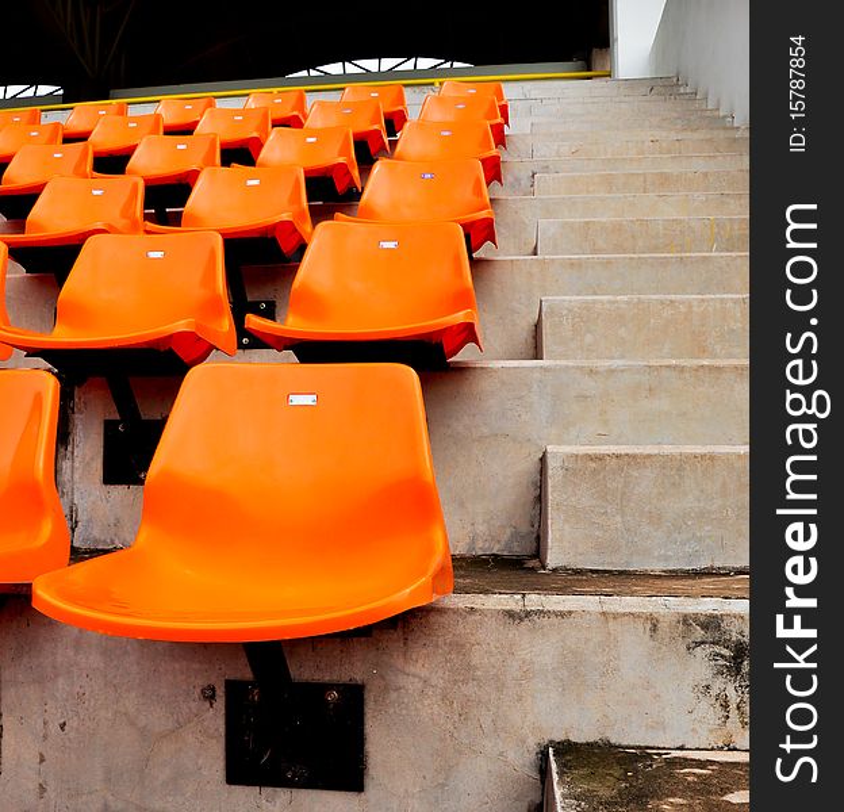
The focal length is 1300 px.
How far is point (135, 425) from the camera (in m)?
1.756
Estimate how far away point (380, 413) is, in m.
1.497
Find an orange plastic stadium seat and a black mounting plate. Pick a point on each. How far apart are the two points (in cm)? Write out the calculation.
Orange plastic stadium seat: at (272, 510), depth ≈ 149.8 cm
Black mounting plate: at (295, 735), depth ≈ 142.1 cm
Gap in the image plane ≈ 24.2 cm
Depth gap = 149.8 - 142.1 = 7.7 cm
Distance = √(gap in the image plane² + depth gap²) = √(24.2² + 7.7²) = 25.4 cm
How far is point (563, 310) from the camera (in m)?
1.942
